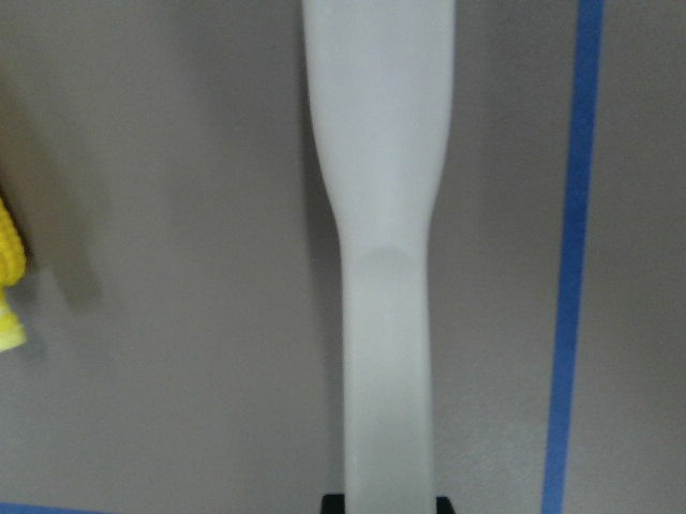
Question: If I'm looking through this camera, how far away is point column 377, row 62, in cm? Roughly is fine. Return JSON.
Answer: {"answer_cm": 14}

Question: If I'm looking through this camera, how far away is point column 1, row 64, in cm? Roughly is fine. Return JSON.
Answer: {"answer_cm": 24}

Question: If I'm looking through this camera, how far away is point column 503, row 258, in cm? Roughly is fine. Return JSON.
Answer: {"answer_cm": 23}

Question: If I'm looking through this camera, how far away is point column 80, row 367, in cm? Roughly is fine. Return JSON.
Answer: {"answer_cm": 27}

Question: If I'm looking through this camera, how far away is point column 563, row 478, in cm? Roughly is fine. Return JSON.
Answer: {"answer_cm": 25}

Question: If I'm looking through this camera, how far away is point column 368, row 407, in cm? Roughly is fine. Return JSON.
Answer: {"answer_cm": 14}

